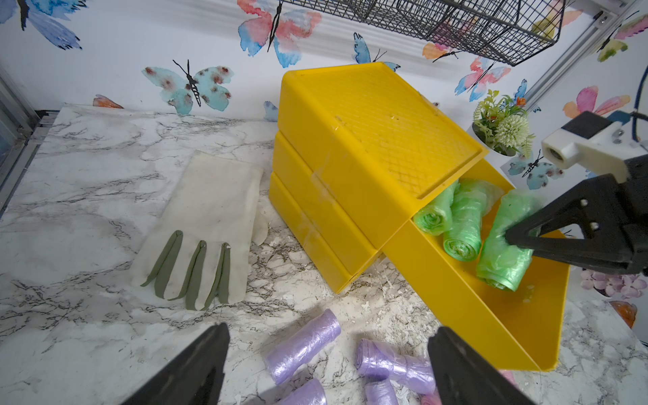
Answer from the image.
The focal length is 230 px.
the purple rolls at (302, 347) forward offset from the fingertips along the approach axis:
117 millimetres.
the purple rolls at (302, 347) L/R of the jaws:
Left.
